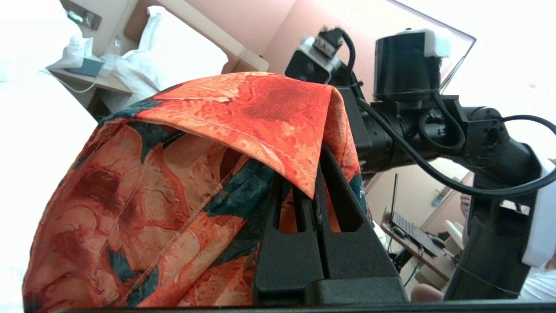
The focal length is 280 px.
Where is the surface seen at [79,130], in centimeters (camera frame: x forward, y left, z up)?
(81.8, 57.6, 8.4)

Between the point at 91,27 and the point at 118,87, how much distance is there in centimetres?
37.0

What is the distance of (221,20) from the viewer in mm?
2003

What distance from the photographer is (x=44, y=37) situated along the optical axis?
2.696 ft

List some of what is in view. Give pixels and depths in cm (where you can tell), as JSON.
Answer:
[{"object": "laptop", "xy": [410, 228]}, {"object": "bedside table", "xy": [109, 83], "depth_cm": 148.3}]

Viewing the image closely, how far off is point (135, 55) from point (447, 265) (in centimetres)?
176.4

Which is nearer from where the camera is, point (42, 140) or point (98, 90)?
point (42, 140)

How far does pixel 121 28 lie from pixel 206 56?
520 mm

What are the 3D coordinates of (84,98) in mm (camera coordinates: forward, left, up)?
(1435, 985, 310)

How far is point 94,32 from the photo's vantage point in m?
1.554

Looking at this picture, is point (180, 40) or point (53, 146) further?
point (180, 40)

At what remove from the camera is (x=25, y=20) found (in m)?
0.754

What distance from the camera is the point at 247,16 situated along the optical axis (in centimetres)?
211.9

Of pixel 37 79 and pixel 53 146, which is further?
pixel 37 79

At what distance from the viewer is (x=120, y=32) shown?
64.62 inches

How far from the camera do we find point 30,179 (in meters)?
0.556

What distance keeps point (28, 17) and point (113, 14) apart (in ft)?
3.070

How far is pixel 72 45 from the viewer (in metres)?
1.016
